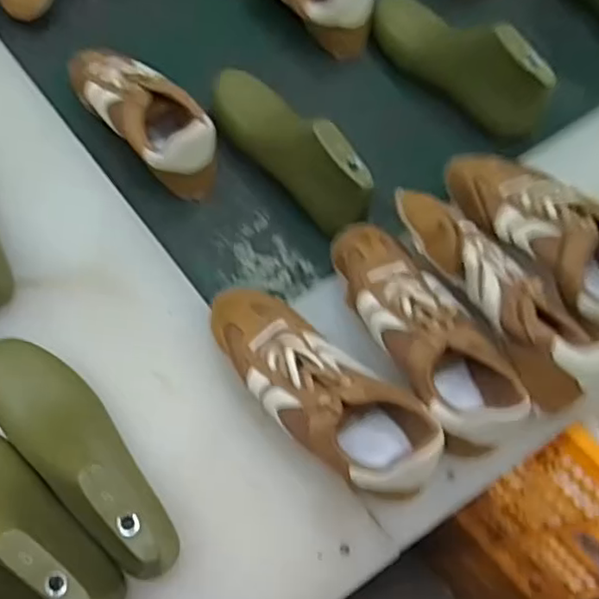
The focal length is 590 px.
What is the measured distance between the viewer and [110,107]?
2.304ft

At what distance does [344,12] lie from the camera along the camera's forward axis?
819 millimetres

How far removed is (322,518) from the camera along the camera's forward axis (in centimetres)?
50.2

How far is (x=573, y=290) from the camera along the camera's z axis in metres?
0.600

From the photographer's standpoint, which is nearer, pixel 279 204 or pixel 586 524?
pixel 279 204

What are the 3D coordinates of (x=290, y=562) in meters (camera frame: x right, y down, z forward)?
(-0.006, 0.223, 0.482)

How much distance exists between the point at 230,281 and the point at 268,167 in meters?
0.146

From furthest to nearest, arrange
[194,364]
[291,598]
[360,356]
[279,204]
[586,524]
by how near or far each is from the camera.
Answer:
[586,524], [279,204], [360,356], [194,364], [291,598]

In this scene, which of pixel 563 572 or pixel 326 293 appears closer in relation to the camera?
pixel 326 293

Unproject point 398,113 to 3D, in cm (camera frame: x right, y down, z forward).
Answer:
(11.2, -22.1, 83.4)

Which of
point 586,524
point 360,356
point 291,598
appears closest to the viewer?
point 291,598

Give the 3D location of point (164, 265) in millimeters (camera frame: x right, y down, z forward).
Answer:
(-139, -34, 605)

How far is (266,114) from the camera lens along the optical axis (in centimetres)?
72.1

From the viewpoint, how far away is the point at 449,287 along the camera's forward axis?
58.6cm

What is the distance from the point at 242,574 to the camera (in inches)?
18.35

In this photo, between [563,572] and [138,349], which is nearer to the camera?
[138,349]

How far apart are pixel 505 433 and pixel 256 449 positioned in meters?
0.210

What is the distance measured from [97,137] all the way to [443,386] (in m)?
0.473

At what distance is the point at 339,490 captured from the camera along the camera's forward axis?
513 mm

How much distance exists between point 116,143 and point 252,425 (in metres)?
0.392

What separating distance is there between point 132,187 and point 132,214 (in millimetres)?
72

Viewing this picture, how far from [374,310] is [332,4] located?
44.1 centimetres

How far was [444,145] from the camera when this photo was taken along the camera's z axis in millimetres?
822
